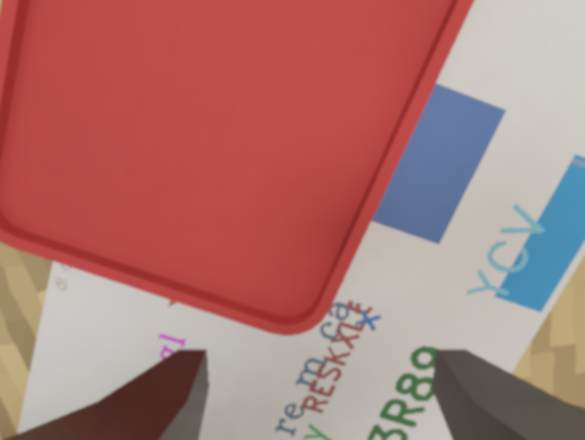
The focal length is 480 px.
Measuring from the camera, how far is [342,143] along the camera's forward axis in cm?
24.2

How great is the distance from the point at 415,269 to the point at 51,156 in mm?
204

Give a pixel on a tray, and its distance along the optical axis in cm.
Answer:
(214,104), 23.5 cm

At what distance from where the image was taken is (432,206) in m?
0.257

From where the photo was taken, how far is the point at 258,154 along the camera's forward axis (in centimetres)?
24.3

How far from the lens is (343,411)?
29.9 cm

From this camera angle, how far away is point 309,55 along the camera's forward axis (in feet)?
0.750

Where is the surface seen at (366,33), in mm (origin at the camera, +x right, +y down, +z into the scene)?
(35, -87, 226)

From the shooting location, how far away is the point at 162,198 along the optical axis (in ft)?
0.818

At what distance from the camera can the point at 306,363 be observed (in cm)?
28.7

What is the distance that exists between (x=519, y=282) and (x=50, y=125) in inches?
10.46

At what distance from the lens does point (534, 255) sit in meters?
0.268

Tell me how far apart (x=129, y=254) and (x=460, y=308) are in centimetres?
19.1

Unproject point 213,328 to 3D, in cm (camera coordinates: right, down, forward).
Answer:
(-4.7, 6.4, 27.9)
